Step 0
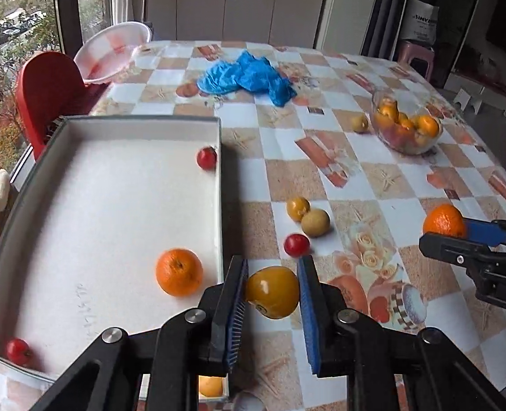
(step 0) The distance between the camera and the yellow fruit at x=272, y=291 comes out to ten centimetres.
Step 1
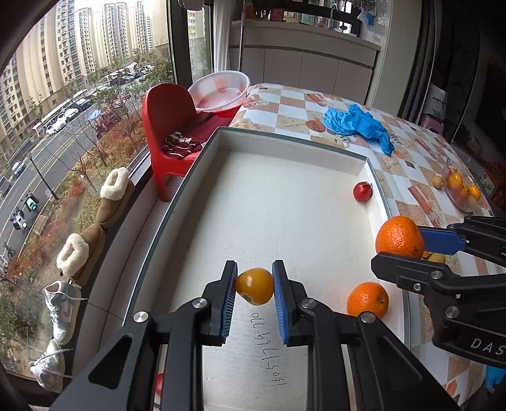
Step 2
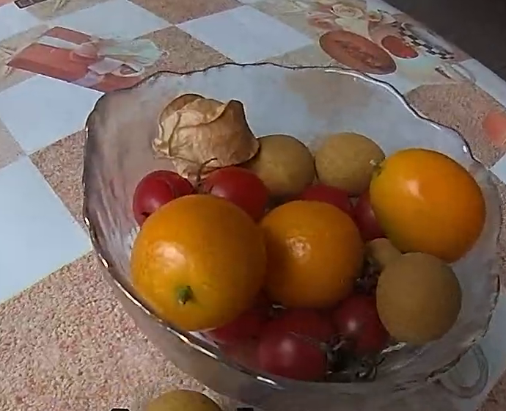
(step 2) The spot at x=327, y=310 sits twelve centimetres from the camera.
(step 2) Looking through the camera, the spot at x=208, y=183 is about thirteen centimetres away.
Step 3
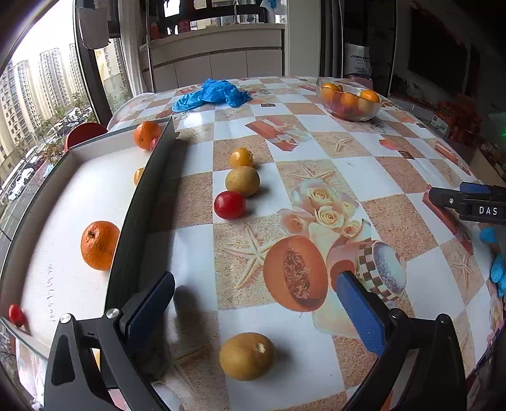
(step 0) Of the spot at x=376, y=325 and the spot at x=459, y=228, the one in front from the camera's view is the spot at x=376, y=325.
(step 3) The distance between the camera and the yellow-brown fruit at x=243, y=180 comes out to fifteen centimetres.
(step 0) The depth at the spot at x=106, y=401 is five centimetres.
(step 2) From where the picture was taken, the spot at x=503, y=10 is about two hundred thirty-five centimetres away.
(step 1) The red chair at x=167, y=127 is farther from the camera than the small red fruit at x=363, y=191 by forty-nine centimetres.
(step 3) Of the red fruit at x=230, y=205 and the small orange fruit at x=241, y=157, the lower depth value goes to the red fruit.
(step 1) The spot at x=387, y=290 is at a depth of fourteen centimetres.
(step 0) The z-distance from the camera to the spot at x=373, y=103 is thirty-five centimetres.
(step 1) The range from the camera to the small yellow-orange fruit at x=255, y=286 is ten centimetres.
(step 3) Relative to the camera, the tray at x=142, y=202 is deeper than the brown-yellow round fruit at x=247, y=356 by seven centimetres.
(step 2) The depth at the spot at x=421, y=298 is eleven centimetres.
